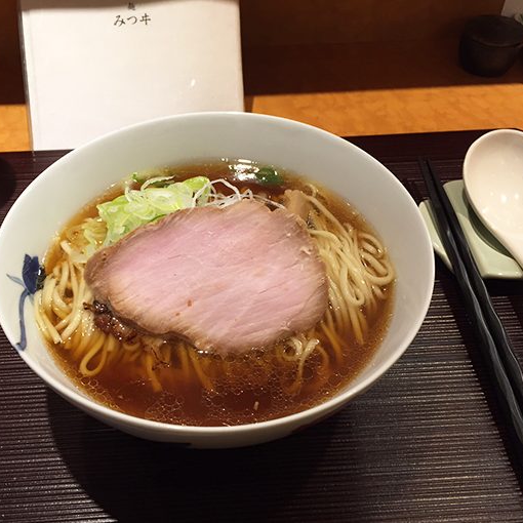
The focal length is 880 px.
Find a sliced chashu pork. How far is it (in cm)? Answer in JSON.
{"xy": [215, 278], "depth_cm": 40.5}
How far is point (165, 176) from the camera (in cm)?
47.2
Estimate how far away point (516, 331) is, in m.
0.431
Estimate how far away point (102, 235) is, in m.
0.446
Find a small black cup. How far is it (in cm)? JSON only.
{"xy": [490, 44], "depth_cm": 59.8}
